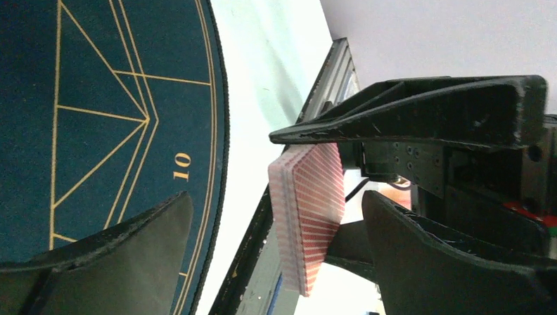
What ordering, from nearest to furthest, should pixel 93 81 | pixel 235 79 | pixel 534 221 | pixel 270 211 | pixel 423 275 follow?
pixel 423 275, pixel 534 221, pixel 93 81, pixel 235 79, pixel 270 211

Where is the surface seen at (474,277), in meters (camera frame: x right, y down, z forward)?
(0.041, 0.025, 0.062)

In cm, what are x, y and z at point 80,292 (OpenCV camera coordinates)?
(-4.4, 3.0, 6.6)

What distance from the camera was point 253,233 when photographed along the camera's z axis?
349mm

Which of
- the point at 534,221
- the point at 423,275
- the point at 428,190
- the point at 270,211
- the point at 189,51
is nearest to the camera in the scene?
the point at 423,275

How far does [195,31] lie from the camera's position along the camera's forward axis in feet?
0.87

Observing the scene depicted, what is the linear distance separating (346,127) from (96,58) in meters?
0.16

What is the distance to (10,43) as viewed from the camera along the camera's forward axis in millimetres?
155

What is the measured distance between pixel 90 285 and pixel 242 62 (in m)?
0.30

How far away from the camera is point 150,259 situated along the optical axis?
0.330 ft

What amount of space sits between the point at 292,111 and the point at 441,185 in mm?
304

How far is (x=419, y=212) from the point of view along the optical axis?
180 millimetres

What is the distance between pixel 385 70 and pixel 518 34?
0.24 meters

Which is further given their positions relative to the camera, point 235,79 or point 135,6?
point 235,79

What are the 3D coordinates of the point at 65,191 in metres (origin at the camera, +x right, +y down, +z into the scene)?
(-0.123, 0.020, 0.173)

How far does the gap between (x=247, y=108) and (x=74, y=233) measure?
21.0 cm

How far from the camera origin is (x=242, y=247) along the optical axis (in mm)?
328

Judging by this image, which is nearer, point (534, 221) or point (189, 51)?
point (534, 221)

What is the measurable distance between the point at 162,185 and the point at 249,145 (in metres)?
0.13

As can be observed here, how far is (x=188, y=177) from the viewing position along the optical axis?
0.26 m

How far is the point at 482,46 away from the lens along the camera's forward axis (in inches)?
22.99

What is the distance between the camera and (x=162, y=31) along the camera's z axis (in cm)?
23.6

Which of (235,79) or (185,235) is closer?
(185,235)
